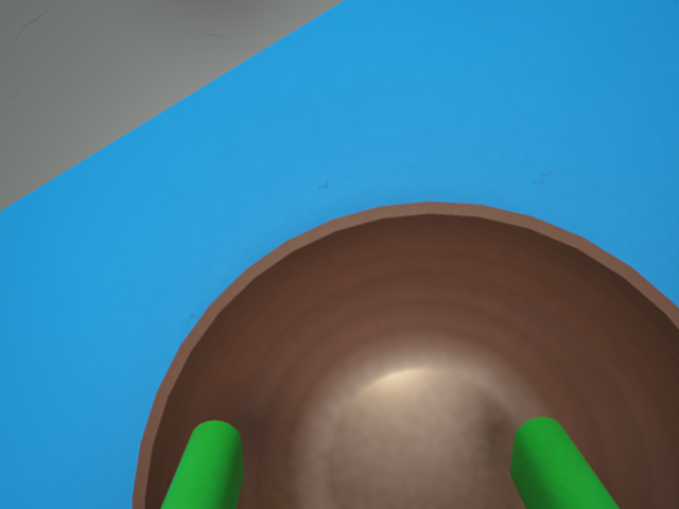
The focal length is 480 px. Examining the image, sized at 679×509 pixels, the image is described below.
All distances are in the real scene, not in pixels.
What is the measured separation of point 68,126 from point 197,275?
0.239ft

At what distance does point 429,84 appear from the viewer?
157 millimetres

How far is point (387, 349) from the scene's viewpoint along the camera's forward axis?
0.460 feet

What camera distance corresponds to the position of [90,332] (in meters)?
0.154

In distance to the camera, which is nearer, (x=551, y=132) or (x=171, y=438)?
(x=171, y=438)

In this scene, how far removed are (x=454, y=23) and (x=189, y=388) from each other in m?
0.140

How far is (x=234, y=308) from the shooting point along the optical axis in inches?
4.57

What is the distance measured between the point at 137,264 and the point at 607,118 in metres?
0.158

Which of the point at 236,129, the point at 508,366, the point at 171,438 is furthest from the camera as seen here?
the point at 236,129

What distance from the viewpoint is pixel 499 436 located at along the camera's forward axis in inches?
5.25

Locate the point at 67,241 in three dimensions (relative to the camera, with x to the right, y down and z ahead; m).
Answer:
(-0.091, -0.004, 0.160)

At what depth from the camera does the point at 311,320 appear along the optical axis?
0.439 feet

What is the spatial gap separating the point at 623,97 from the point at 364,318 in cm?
10.8

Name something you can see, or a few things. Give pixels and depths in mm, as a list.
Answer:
- bowl (425, 366): 138 mm

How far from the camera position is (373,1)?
164 millimetres

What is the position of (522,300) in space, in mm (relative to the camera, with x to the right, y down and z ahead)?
(49, 12, 128)

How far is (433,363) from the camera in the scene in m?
0.138

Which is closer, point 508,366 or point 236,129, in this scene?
point 508,366
